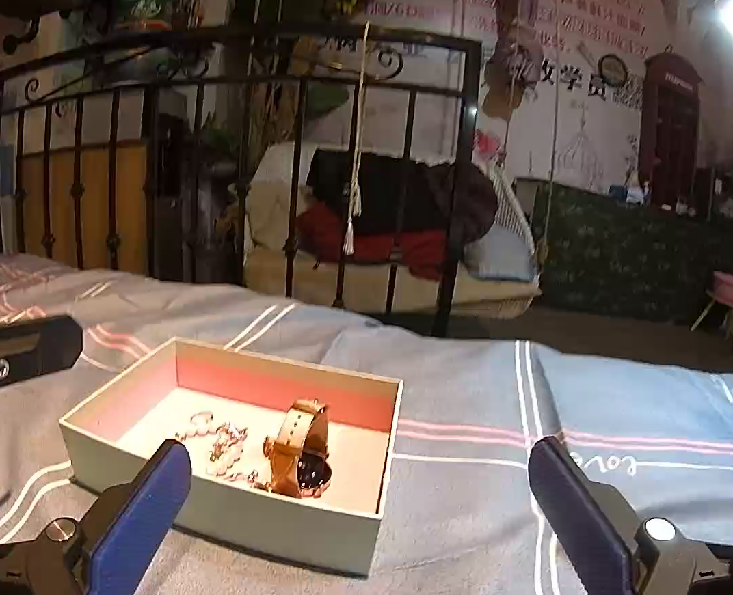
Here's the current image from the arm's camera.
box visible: yes
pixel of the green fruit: green fruit not found
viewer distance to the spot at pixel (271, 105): 194.9 cm
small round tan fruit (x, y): not in frame
